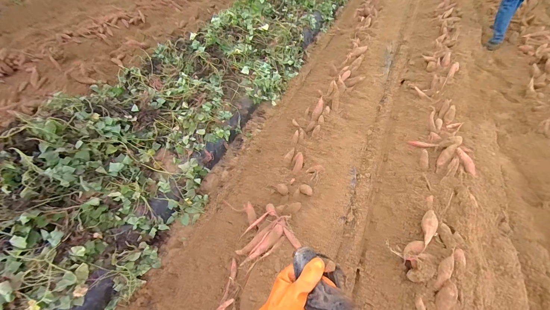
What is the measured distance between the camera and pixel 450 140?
164.5 cm

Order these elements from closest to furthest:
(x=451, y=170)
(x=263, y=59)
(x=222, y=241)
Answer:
(x=222, y=241) → (x=451, y=170) → (x=263, y=59)

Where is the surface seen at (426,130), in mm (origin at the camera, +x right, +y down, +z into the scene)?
(1164, -188, 1883)

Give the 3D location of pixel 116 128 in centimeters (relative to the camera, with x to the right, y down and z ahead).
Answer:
(-104.2, -17.5, 160.6)

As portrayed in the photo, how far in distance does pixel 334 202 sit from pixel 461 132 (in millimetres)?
1177

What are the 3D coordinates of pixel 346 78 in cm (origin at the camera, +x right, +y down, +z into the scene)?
(65.9, -70.4, 227.0)

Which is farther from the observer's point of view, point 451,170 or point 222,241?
point 451,170

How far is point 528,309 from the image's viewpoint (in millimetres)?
1181

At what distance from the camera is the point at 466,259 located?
1.18 metres

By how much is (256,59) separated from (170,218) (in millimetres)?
1667

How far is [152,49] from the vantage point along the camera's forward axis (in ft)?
7.33

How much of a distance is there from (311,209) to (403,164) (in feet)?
2.53

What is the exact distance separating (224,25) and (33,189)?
2.10 meters

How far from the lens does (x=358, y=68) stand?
241.9cm

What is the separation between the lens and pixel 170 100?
1830mm

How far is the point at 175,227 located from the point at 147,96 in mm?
965

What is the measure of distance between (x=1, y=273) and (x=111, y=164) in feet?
2.01

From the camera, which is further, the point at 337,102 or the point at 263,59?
the point at 263,59

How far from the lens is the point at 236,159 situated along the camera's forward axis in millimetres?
1918

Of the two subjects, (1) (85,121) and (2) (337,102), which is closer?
(1) (85,121)

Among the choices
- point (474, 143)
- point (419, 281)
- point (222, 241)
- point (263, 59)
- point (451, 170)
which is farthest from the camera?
point (263, 59)

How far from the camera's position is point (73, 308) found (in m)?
1.12

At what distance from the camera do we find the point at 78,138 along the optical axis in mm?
1444
